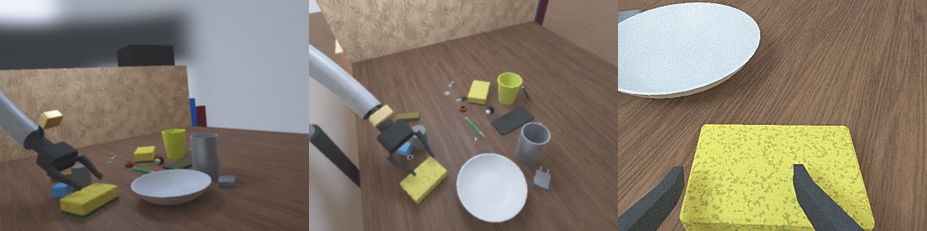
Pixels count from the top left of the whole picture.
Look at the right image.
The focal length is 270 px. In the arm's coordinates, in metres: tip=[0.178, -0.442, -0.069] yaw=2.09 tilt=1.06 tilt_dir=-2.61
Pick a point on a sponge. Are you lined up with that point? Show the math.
Sponge: at (760, 180)
Going straight down, the gripper lands at: (740, 185)
Offset right in the picture ≈ 0.012 m
Offset up in the picture ≈ 0.003 m
Picture right, in the arm's axes = (cos(yaw), sin(yaw)) = (cos(2.09), sin(2.09)) = (-0.496, 0.868)
Picture up, in the arm's axes = (-sin(yaw), cos(yaw)) = (-0.868, -0.496)
Move = offset right · picture right + offset up · picture up = 0.012 · (-0.496, 0.868) + 0.003 · (-0.868, -0.496) = (-0.009, 0.009) m
New position = tip + move = (0.178, -0.442) + (-0.009, 0.009) = (0.169, -0.433) m
Length of the move = √((-0.009)² + 0.009²) = 0.013 m
Lined up (within 0.02 m)? 0.013 < 0.02, so yes
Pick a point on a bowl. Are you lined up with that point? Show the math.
Bowl: at (674, 50)
Going straight down, the gripper lands at: (740, 185)
Offset right in the picture ≈ -0.088 m
Offset up in the picture ≈ 0.189 m
Picture right, in the arm's axes = (cos(yaw), sin(yaw)) = (cos(2.09), sin(2.09)) = (-0.496, 0.868)
Picture up, in the arm's axes = (-sin(yaw), cos(yaw)) = (-0.868, -0.496)
Move = offset right · picture right + offset up · picture up = -0.088 · (-0.496, 0.868) + 0.189 · (-0.868, -0.496) = (-0.120, -0.170) m
New position = tip + move = (0.178, -0.442) + (-0.120, -0.170) = (0.058, -0.612) m
Length of the move = √((-0.120)² + (-0.170)²) = 0.208 m
Lined up (within 0.02 m)? 0.208 ≥ 0.02, so no
